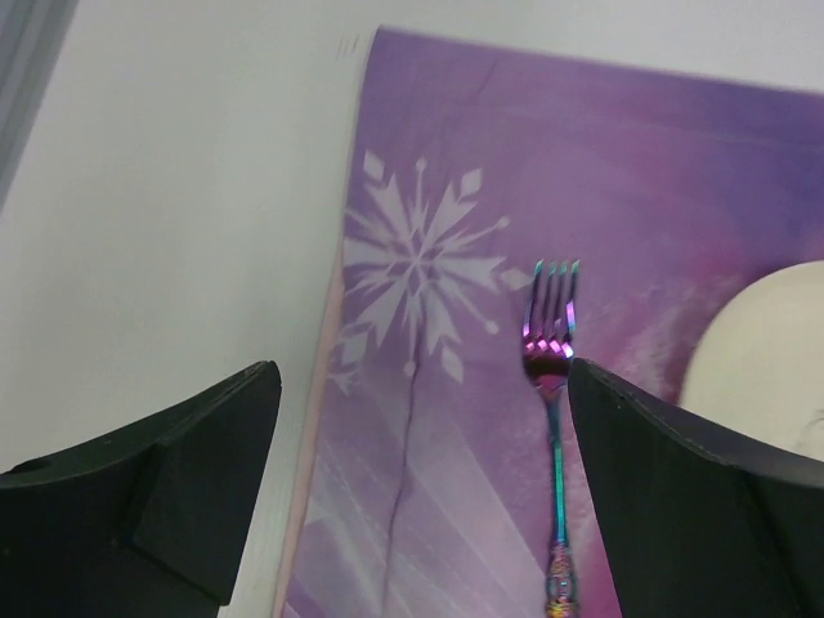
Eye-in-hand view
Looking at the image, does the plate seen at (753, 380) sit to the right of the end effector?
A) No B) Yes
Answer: B) Yes
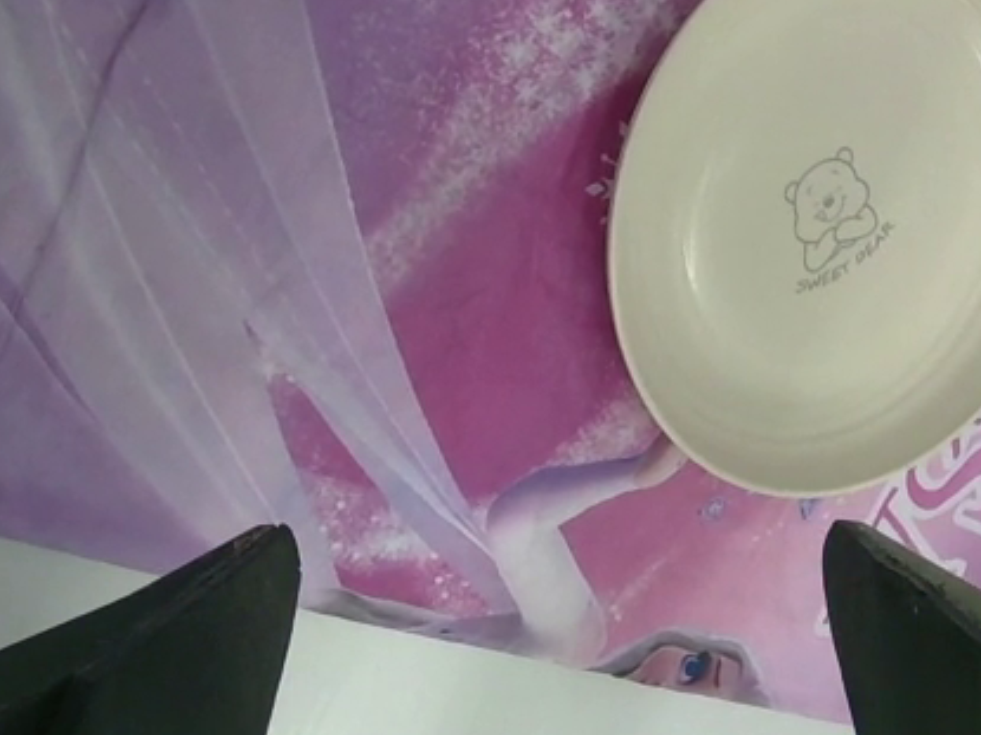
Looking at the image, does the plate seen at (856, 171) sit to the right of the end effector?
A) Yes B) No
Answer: A) Yes
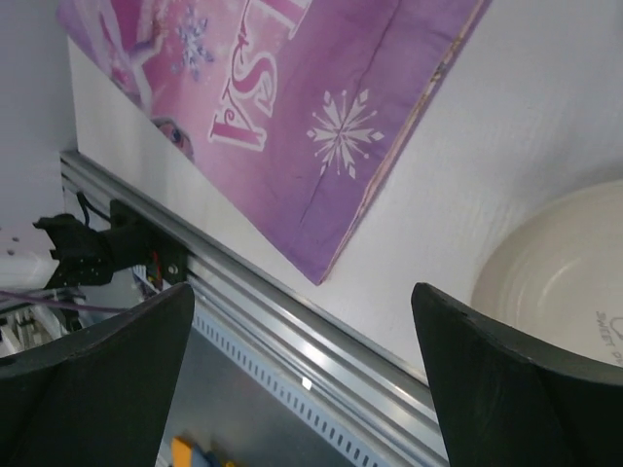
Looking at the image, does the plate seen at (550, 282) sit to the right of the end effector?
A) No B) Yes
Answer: B) Yes
